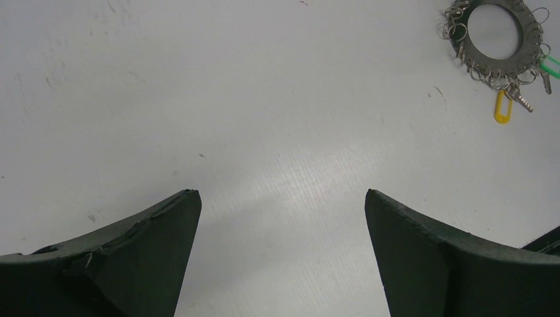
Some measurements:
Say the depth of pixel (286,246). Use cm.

about 33.6 centimetres

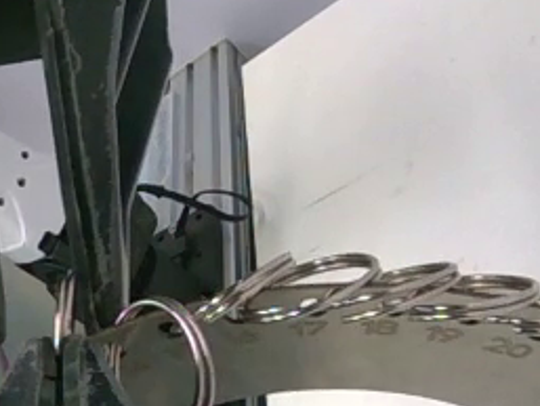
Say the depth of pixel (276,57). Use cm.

about 80.0 centimetres

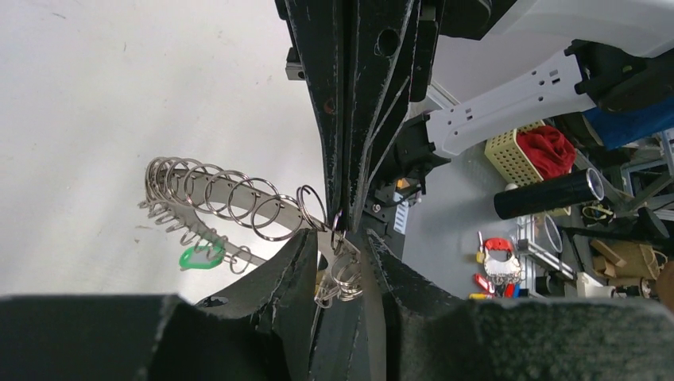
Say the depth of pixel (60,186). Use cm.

about 35.1 centimetres

